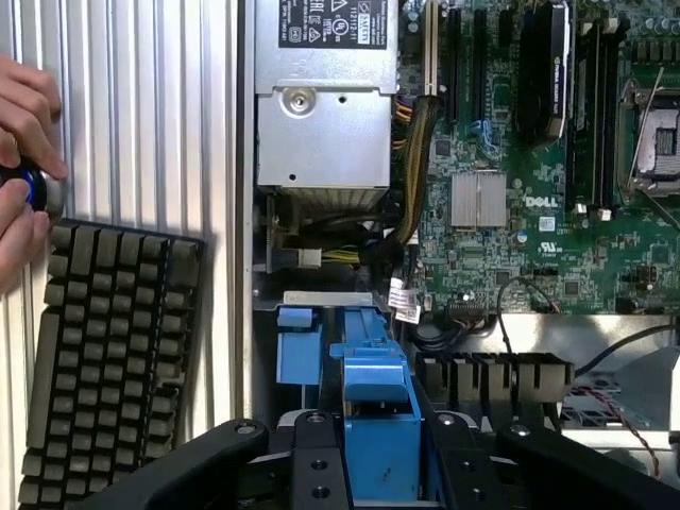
the spot at column 119, row 156 z-depth	367 millimeters
measured distance the blue carrier seen at column 377, row 420 to the keyboard seen at column 101, row 361	311 millimeters
the blue carrier seen at column 377, row 420 camera depth	116 millimeters
camera depth of the spot at column 359, row 50	194 millimeters
direct distance the spot at column 417, row 425–the spot at column 119, row 156	359 millimeters
